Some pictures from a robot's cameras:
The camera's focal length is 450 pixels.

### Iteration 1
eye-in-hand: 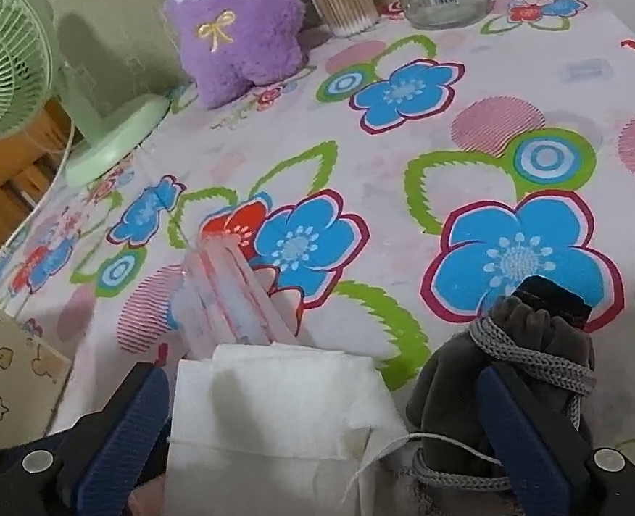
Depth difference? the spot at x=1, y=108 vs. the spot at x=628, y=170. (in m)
0.207
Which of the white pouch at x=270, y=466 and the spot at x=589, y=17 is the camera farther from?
spot at x=589, y=17
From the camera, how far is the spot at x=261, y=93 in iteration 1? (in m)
0.406

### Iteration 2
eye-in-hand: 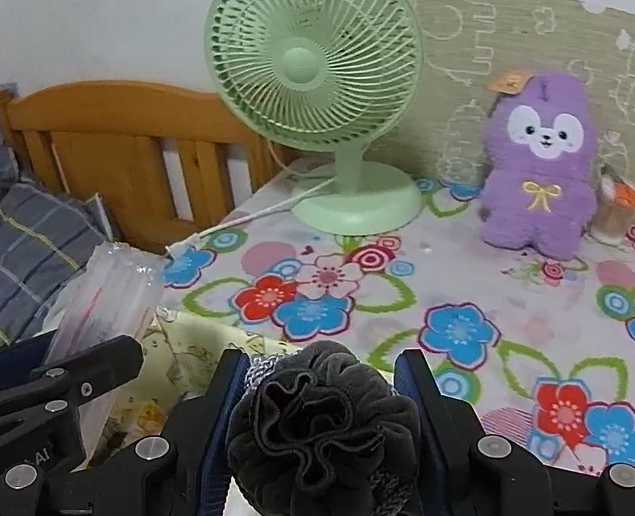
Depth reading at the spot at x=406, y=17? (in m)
0.346
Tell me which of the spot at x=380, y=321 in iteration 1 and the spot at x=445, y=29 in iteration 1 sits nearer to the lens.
spot at x=380, y=321 in iteration 1
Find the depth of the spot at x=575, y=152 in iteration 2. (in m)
0.431
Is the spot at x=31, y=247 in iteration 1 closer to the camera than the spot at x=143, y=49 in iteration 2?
Yep.
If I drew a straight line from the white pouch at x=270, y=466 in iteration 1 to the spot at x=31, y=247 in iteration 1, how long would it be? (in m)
0.465
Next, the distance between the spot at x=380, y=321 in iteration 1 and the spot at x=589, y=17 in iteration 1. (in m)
0.291
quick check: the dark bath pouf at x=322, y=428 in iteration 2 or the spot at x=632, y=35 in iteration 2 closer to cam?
dark bath pouf at x=322, y=428 in iteration 2
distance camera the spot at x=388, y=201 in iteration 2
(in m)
0.543
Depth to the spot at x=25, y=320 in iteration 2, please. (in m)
0.735
